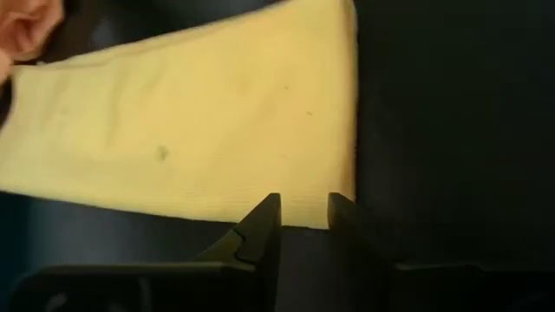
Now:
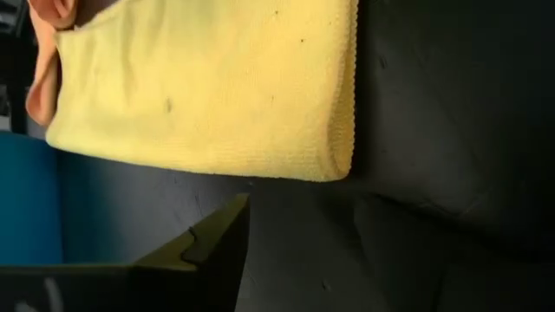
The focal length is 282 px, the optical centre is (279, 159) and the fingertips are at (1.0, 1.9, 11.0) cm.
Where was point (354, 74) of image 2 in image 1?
[354, 145]
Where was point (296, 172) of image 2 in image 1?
[308, 220]
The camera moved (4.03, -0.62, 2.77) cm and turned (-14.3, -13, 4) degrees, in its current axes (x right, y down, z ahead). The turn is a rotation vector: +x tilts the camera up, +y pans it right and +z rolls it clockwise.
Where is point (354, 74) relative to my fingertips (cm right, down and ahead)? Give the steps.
Same point in image 1: (354, 145)
Lens distortion: small
With the camera's turn undone = (354, 145) rotated by (14.3, 13, -4) degrees = (430, 58)
Disparity in x = 430 - 354 = 76 px
Pixels from centre = 430 - 279 = 151 px
Depth = (focal length * move right - pixels from centre * move ahead) / disparity = (282 * 4.03 - 151 * 2.77) / 76 = (1136.46 - 418.27) / 76 = 718.19 / 76 = 9.4 cm
Right of the camera = (x - centre x) * depth / focal length = (354 - 279) * 9.4 / 282 = 2.5 cm
Down from the camera = (y - centre y) * depth / focal length = (74 - 159) * 9.4 / 282 = -2.8 cm
From the fingertips = (right, down, depth) - fingertips = (2.5, -2.8, 9.4) - (1.0, 1.9, 11.0) = (1.5, -4.7, -1.6) cm
Would the fingertips close on that exact spot? no
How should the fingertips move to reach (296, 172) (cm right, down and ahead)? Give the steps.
Same point in image 1: (308, 220)
Lens distortion: small
With the camera's turn undone = (308, 220) rotated by (14.3, 13, -4) degrees = (376, 145)
Disparity in x = 376 - 296 = 80 px
Pixels from centre = 376 - 279 = 97 px
Depth = (focal length * move right - pixels from centre * move ahead) / disparity = (282 * 4.03 - 97 * 2.77) / 80 = (1136.46 - 268.69) / 80 = 867.77 / 80 = 10.8 cm
Right of the camera = (x - centre x) * depth / focal length = (296 - 279) * 10.8 / 282 = 0.7 cm
Down from the camera = (y - centre y) * depth / focal length = (172 - 159) * 10.8 / 282 = 0.5 cm
From the fingertips = (right, down, depth) - fingertips = (0.7, 0.5, 10.8) - (1.0, 1.9, 11.0) = (-0.3, -1.4, -0.2) cm
Would the fingertips close on that exact spot? maybe
